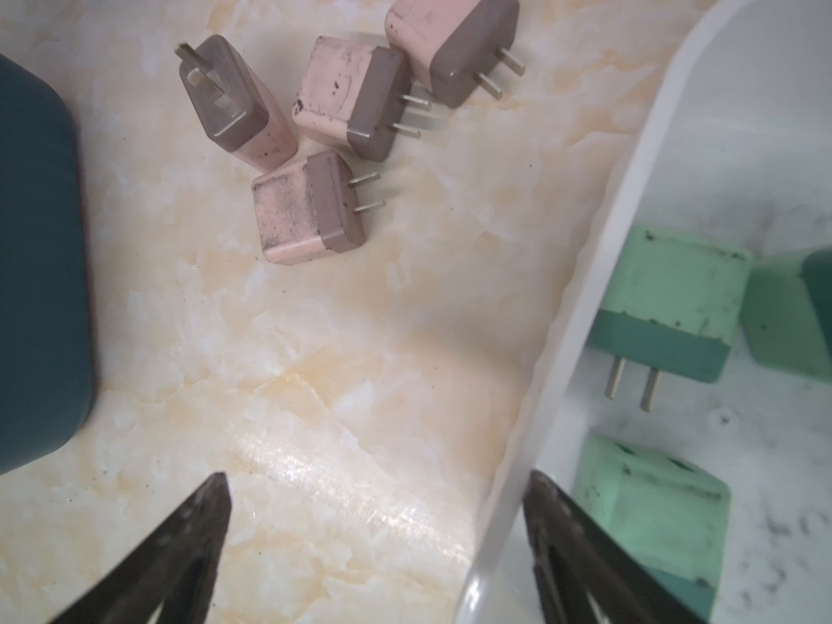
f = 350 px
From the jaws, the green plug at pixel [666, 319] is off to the right as seen in the photo.
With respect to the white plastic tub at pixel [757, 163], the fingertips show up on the left side of the frame.
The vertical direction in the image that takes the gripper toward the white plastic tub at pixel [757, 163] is up.
